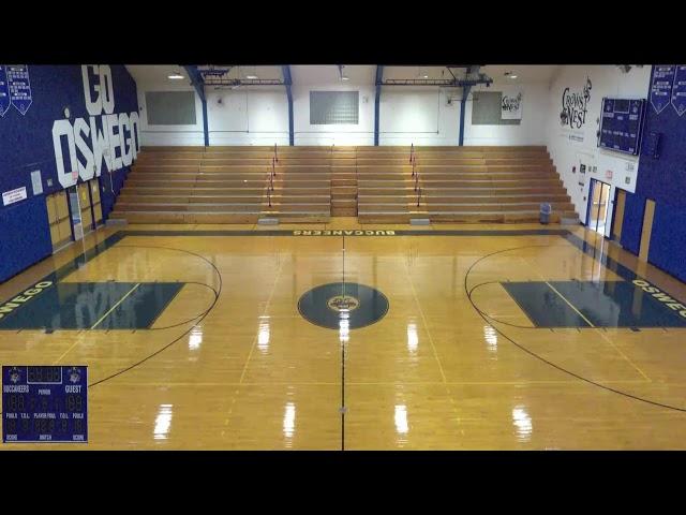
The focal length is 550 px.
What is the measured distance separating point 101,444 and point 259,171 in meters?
15.2

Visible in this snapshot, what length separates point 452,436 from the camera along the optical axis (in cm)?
704

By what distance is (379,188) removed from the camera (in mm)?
20328

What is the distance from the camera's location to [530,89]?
21547 millimetres

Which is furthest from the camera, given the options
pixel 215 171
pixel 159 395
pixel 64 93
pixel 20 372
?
pixel 215 171

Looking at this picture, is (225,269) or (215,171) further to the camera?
(215,171)

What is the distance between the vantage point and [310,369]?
28.9 feet

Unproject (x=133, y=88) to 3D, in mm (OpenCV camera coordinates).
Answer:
(-7998, -6443, 20969)

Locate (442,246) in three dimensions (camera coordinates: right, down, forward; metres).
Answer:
(2.88, -0.33, 15.96)

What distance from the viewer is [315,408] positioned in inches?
303

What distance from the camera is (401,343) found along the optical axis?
381 inches

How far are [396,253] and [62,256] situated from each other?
29.9ft

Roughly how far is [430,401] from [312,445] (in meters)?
1.98

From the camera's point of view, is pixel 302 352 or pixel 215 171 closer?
pixel 302 352

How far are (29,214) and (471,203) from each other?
13.8 meters

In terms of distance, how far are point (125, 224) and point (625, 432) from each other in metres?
16.3

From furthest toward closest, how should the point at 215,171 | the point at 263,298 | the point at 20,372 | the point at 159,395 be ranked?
the point at 215,171, the point at 263,298, the point at 159,395, the point at 20,372

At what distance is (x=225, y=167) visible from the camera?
2111cm

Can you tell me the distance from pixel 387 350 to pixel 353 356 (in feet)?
2.10

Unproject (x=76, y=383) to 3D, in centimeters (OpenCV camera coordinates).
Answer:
(-206, 97, 424)

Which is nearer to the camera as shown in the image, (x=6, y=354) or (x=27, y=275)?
(x=6, y=354)

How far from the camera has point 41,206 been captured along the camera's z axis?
48.0 ft

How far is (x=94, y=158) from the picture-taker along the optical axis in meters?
17.7
